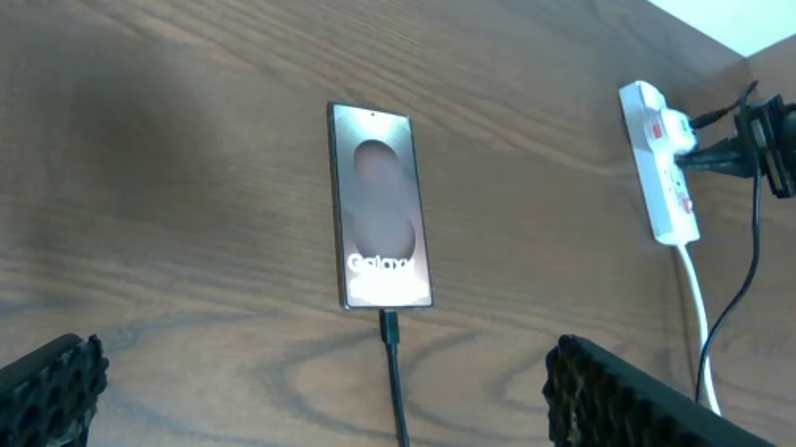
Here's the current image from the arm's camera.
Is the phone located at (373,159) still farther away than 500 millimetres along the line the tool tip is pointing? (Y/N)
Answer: N
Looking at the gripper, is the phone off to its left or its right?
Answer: Right, no doubt.
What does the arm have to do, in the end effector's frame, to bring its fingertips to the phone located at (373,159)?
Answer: It's 38 millimetres to the right, 91 millimetres down and 308 millimetres forward in the gripper's frame.
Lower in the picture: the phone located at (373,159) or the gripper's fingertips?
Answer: The gripper's fingertips are lower in the picture.
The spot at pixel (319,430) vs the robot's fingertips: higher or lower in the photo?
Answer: In the photo, the spot at pixel (319,430) appears lower than the robot's fingertips.
